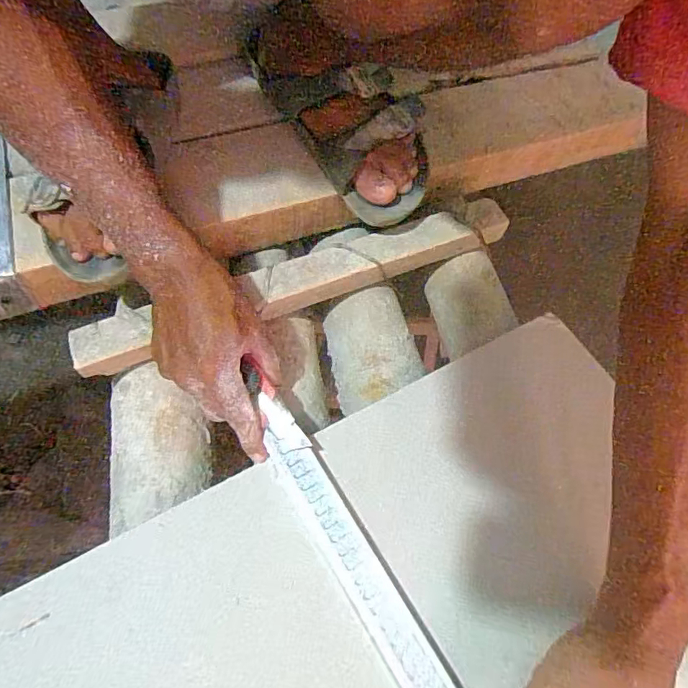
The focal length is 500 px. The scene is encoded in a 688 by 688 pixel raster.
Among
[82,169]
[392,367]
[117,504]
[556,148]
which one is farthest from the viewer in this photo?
[556,148]

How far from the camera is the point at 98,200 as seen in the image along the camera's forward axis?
0.320m

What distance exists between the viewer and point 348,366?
1.509 feet

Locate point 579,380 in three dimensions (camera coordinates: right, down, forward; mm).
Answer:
(201, 30, 432)

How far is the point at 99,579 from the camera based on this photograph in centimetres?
34.7

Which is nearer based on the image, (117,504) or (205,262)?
(205,262)

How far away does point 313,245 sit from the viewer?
0.519 metres

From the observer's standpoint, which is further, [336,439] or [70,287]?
[70,287]

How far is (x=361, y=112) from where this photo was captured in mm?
449

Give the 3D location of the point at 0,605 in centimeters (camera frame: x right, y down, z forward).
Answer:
(-22.2, 16.7, 33.6)

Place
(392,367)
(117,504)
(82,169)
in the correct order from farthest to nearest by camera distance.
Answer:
1. (392,367)
2. (117,504)
3. (82,169)

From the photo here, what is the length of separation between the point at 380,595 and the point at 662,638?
15.8 cm

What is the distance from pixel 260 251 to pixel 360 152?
138mm

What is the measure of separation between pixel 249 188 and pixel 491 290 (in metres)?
0.251

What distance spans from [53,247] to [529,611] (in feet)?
1.454

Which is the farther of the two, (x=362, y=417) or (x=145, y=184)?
(x=362, y=417)

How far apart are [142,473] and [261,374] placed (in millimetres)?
117

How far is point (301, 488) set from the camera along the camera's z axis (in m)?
0.367

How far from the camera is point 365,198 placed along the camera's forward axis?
17.68 inches

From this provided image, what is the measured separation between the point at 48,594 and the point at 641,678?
359 millimetres

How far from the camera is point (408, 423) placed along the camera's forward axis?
40.8 cm

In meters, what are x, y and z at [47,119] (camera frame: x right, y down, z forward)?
(-0.177, -0.135, 0.290)

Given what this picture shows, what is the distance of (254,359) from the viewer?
38.3 cm
